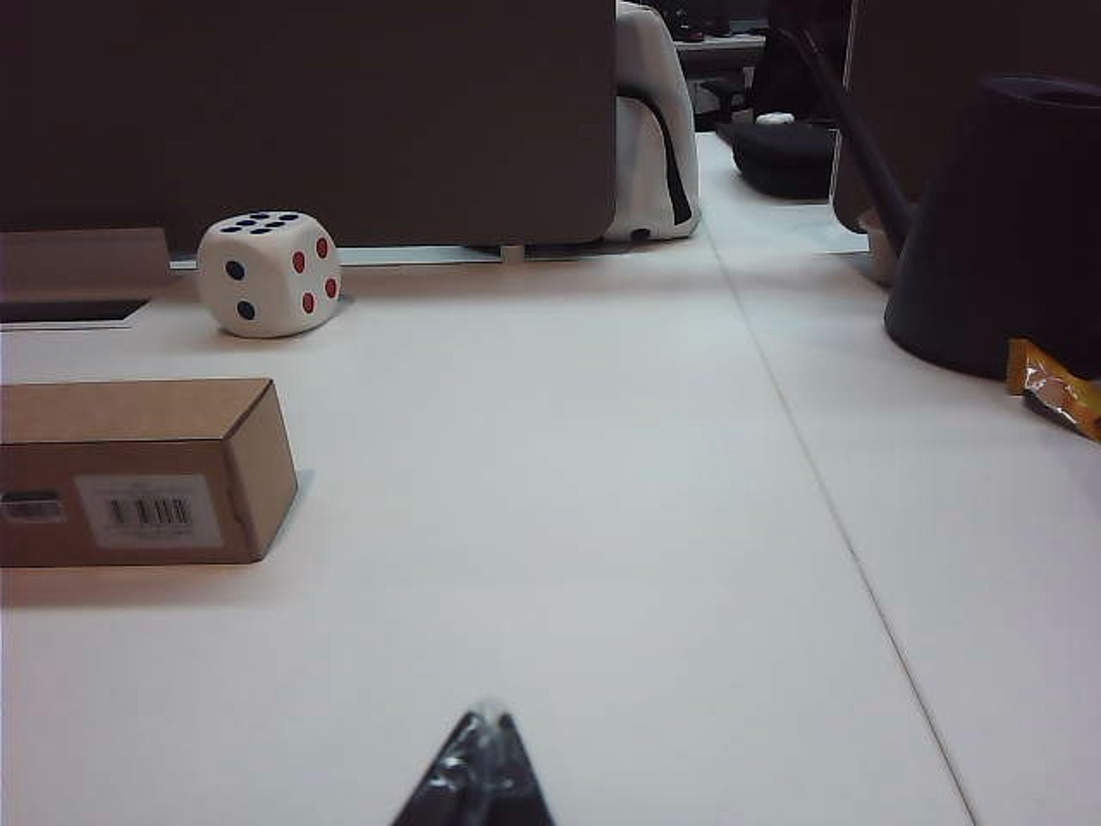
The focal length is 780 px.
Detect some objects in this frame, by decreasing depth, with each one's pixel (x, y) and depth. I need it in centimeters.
white backpack: [658, 197]; 78.4 cm
black monitor: [424, 123]; 70.9 cm
black monitor: [914, 66]; 66.6 cm
white die: [264, 272]; 59.1 cm
black watering can: [1002, 243]; 48.9 cm
orange candy wrapper: [1033, 374]; 48.5 cm
brown cardboard box: [164, 472]; 35.0 cm

